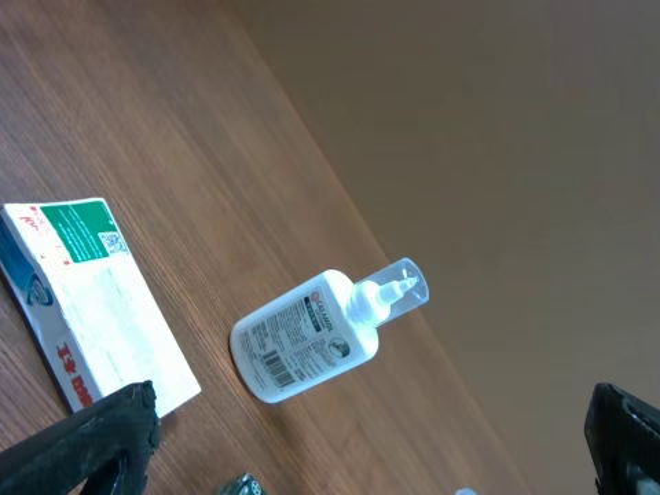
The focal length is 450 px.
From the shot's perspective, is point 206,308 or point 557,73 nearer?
point 206,308

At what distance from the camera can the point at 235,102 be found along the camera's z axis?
1.650 ft

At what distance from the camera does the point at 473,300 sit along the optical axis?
24.07 inches

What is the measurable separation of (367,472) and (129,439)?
329mm

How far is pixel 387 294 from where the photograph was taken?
0.265m

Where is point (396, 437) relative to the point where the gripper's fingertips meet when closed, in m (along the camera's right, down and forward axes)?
(0.057, 0.153, 0.337)

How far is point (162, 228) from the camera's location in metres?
0.325

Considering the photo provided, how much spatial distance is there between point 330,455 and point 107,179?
0.838 ft

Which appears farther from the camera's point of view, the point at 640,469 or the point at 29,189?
the point at 29,189

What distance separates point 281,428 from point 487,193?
397 mm

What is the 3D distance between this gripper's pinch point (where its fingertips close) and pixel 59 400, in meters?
0.187

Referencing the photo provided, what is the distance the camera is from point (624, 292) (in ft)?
1.750

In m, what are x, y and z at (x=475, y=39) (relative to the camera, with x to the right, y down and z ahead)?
(0.176, -0.252, 0.523)

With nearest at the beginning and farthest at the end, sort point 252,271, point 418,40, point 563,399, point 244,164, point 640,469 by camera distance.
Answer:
point 640,469, point 252,271, point 244,164, point 418,40, point 563,399

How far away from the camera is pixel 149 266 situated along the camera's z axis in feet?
0.983

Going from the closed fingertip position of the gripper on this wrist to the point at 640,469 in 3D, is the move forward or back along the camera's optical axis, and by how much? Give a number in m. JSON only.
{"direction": "back", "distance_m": 0.022}

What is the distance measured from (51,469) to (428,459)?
0.457 meters

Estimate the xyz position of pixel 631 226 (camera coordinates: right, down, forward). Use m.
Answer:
(0.371, -0.026, 0.510)

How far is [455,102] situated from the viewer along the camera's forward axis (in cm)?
55.1

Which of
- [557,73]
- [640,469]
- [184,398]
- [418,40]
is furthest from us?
[418,40]

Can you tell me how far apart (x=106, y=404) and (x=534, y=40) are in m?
0.569

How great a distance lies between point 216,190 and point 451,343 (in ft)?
1.359

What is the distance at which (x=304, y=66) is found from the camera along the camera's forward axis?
0.612m

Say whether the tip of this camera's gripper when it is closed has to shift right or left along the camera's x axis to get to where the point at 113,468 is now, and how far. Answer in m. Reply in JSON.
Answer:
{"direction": "left", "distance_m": 0.049}

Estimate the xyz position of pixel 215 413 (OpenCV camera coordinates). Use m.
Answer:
(-0.070, 0.102, 0.283)

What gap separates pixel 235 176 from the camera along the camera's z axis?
16.96 inches

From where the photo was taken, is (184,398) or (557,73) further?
(557,73)
